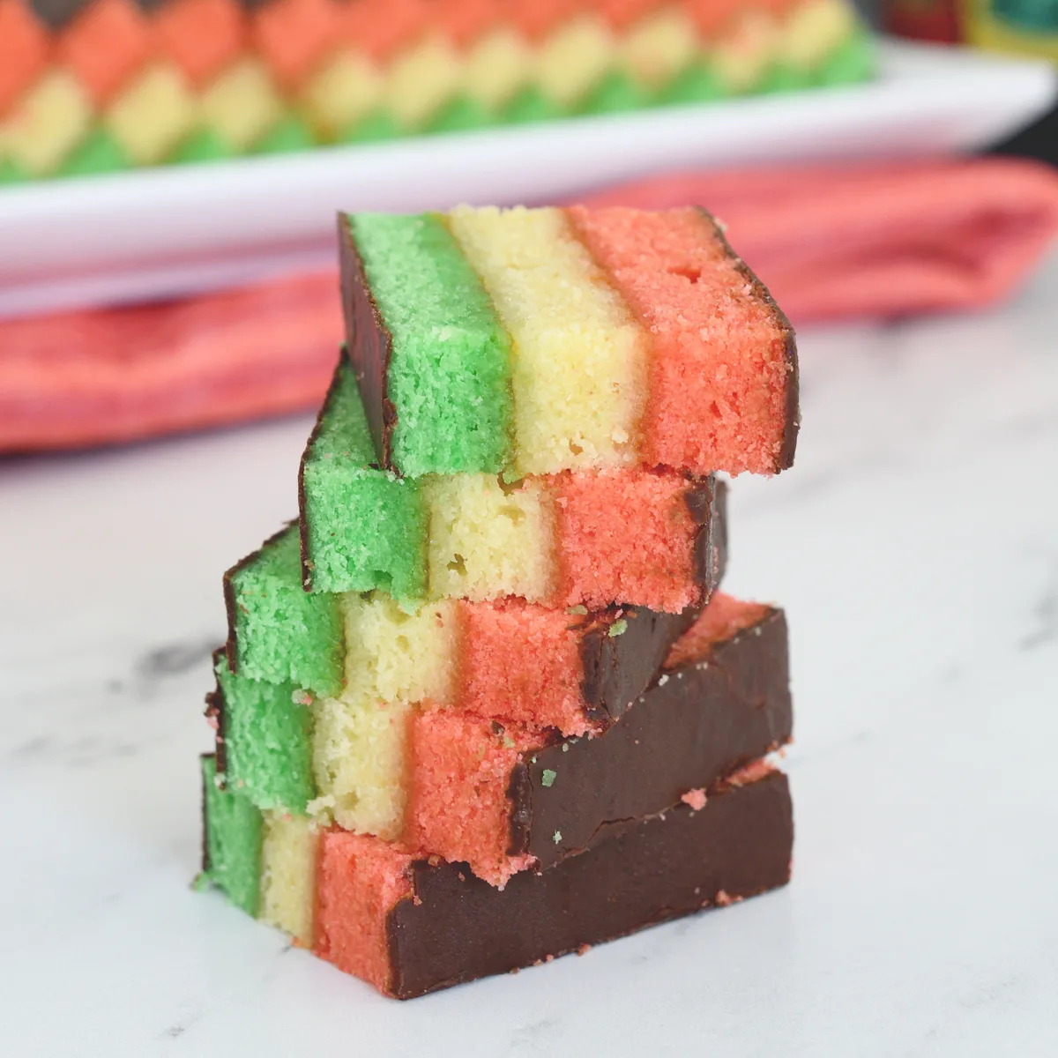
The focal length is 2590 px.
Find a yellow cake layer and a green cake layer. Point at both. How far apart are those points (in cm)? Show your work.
Yellow cake layer: pixel (559, 339), depth ≈ 18.4 cm
Green cake layer: pixel (435, 347), depth ≈ 18.2 cm
Offset across the image ≈ 0.9 cm
Depth offset = 18.4 - 18.2 = 0.2 cm
Total distance = √(offset across the image² + depth offset²) = √(0.9² + 0.2²) = 0.9 cm
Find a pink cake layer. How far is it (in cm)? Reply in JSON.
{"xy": [699, 339], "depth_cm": 18.5}
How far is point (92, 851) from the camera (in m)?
0.209
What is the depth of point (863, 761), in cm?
22.2
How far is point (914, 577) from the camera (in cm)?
26.0
